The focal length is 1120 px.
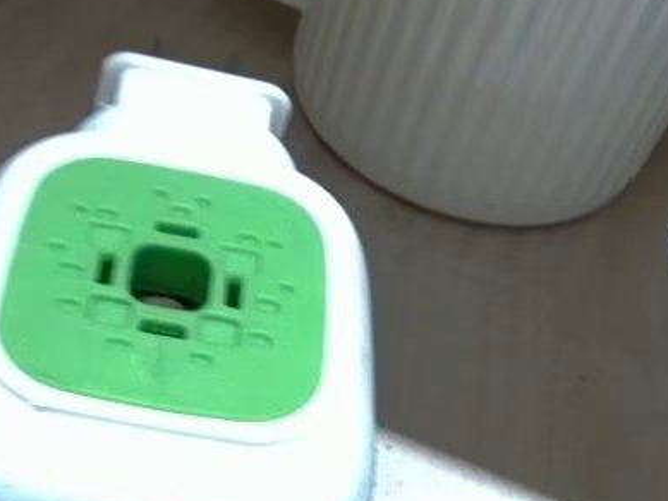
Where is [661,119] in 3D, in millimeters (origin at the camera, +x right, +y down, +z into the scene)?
(73, -30, 263)

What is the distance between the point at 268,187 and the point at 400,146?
12.2 centimetres

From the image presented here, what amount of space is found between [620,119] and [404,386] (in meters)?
0.08

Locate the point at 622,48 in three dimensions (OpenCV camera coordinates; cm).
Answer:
(5.7, -4.1, 23.4)

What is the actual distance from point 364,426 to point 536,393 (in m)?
0.12

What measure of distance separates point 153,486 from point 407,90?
0.15m

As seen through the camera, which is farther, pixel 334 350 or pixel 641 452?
pixel 641 452

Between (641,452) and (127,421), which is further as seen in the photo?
(641,452)

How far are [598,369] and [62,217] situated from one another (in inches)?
5.88

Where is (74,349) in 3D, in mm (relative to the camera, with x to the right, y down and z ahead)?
(-27, 10, 116)

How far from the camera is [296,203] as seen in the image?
0.14 meters

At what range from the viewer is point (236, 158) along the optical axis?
0.471 ft

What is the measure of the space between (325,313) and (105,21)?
0.617ft

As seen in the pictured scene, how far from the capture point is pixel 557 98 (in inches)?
9.51

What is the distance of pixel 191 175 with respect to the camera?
137 mm

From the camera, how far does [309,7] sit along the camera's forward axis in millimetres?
269

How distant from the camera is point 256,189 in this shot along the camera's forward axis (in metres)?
0.14

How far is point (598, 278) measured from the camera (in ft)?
0.88

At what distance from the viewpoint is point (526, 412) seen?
234 millimetres

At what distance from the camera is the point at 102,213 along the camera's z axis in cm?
12.9
